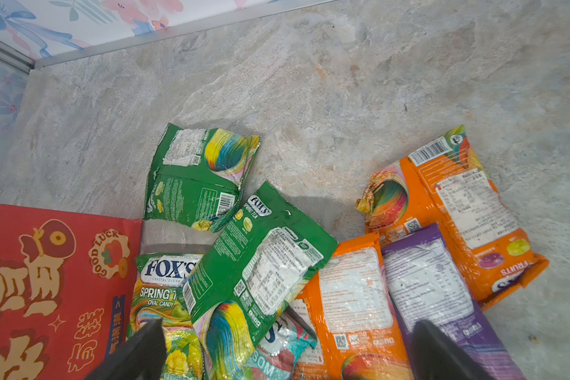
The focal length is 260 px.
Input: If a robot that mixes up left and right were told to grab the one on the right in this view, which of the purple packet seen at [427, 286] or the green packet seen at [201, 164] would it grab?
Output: The green packet.
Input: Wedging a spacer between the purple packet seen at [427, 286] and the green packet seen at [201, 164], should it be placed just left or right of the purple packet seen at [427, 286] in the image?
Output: Left.
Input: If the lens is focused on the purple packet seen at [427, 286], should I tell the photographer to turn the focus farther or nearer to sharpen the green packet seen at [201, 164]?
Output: Farther.
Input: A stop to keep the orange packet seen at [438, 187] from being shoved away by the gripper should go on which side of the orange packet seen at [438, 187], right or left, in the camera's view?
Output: Right.
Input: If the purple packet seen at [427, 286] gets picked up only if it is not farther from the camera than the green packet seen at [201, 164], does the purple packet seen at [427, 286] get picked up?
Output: Yes.
